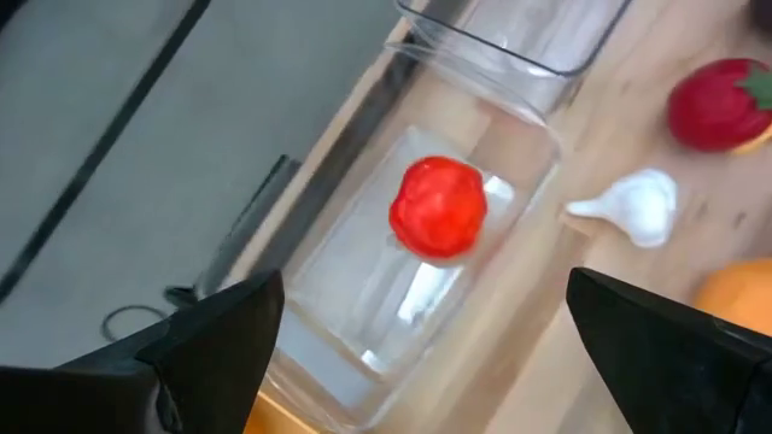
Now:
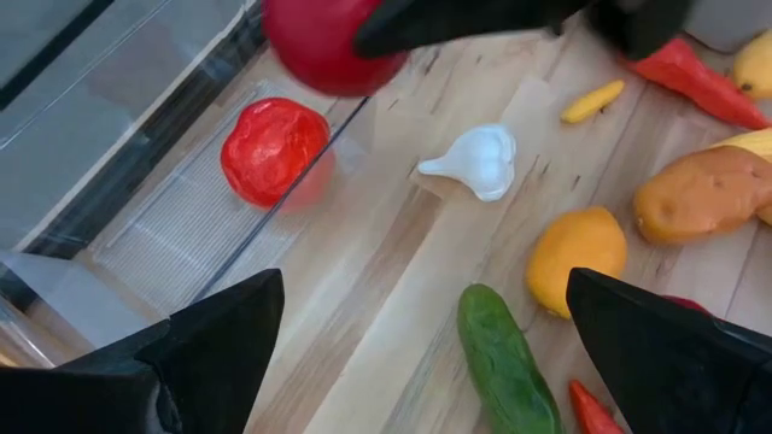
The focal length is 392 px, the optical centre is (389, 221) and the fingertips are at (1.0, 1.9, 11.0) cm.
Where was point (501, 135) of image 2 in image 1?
[664, 185]
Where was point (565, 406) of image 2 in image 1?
out of view
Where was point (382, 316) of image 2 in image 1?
[554, 330]
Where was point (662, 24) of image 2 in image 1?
out of view
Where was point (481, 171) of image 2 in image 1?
[641, 221]
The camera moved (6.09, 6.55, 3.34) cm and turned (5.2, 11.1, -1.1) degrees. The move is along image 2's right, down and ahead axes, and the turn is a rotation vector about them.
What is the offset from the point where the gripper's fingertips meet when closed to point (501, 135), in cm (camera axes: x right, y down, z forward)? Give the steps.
In image 1: (664, 185)
Lens distortion: small
Without the rotation = (664, 185) rotated by (-5.2, -11.1, 1.1) degrees = (563, 227)
Parallax in y = 227 - 135 = 92 px
Pixels from centre = 227 - 221 = 6 px
Depth = (focal length * move down - pixels from centre * move ahead) / parallax = (392 * 6.55 - 6 * 3.34) / 92 = (2567.6 - 20.04) / 92 = 2547.56 / 92 = 27.7 cm
Right of the camera = (x - centre x) * depth / focal length = (501 - 389) * 27.7 / 392 = 7.9 cm
Down from the camera = (y - centre y) * depth / focal length = (135 - 221) * 27.7 / 392 = -6.1 cm
Offset = (right, down, depth) - fingertips = (7.9, -6.1, 27.7) - (1.0, 1.9, 11.0) = (6.9, -8.0, 16.7) cm
Between the fingers? no
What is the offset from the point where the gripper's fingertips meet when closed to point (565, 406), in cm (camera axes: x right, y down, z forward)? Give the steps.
In image 1: out of view, so can't triangulate
Depth ≈ 26.9 cm
Right of the camera ≈ 12.2 cm
Down from the camera ≈ 12.9 cm
Offset = (right, down, depth) - fingertips = (12.2, 12.9, 26.9) - (1.0, 1.9, 11.0) = (11.2, 11.0, 15.9) cm
Between the fingers? no
